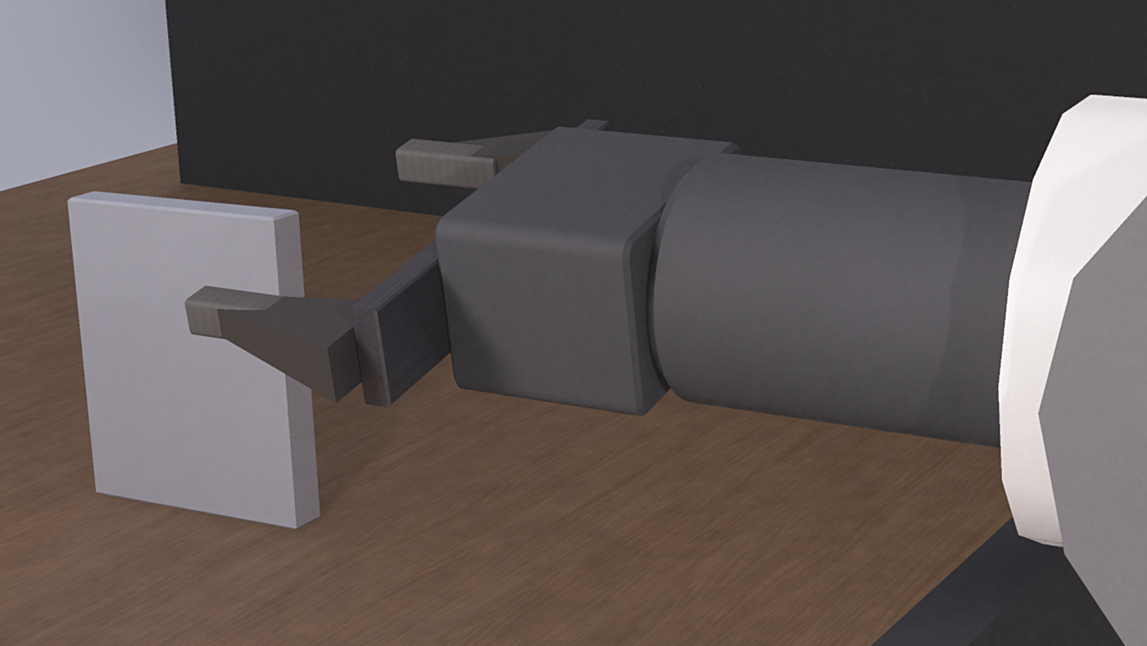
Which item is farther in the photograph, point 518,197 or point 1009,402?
point 518,197

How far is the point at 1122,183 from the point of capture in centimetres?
37.4

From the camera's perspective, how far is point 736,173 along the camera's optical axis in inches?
16.76

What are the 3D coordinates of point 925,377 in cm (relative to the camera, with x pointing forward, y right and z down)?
(40.1, 6.2, 1.0)

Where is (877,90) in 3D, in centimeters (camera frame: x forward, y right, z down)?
(430.8, 57.9, -44.3)

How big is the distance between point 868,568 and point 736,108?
1.775 meters

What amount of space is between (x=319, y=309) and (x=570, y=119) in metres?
4.345

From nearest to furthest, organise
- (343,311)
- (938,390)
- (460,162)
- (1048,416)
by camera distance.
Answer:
1. (1048,416)
2. (938,390)
3. (343,311)
4. (460,162)

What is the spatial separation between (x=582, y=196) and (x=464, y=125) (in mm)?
4523

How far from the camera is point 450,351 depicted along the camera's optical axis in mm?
446

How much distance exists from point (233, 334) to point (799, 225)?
0.114m

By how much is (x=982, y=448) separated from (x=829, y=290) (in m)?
2.991

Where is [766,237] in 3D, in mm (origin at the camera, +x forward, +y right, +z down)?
(413, 35, -16)

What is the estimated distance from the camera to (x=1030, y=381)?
0.373 meters

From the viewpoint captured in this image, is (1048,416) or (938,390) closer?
(1048,416)

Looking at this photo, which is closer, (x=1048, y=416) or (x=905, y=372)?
(x=1048, y=416)

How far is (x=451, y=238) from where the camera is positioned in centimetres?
43.3

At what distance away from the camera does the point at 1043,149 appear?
413.2 centimetres

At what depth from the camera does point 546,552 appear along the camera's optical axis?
9.814 feet

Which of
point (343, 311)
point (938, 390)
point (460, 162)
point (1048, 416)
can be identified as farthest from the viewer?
point (460, 162)

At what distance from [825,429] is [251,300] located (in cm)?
304.9

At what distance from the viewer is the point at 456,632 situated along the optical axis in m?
2.743

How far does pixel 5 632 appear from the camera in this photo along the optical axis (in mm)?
2797
